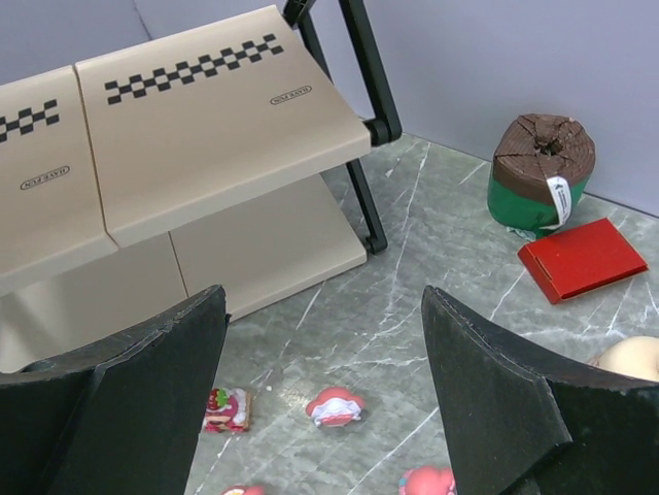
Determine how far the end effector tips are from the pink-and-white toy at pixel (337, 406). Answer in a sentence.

From the end effector fingertips to the pink-and-white toy at pixel (337, 406) it is 29.1 centimetres.

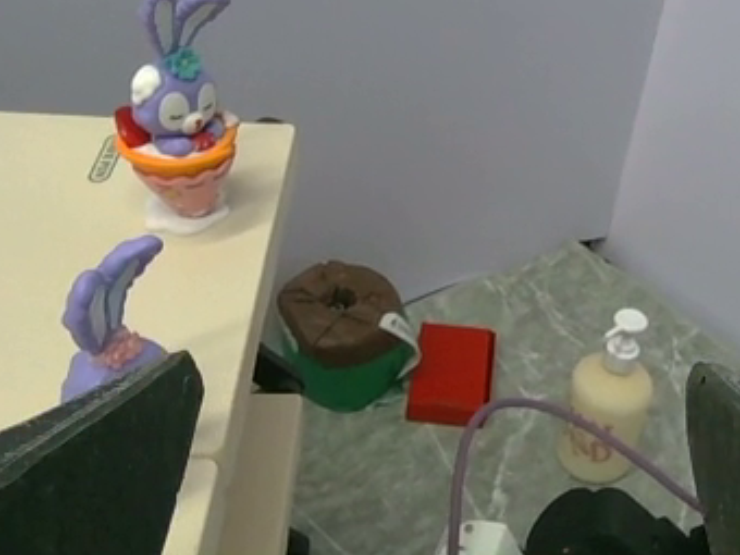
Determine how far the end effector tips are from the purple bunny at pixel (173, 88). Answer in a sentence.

From the end effector fingertips to the purple bunny at pixel (173, 88) it is 24.4 centimetres.

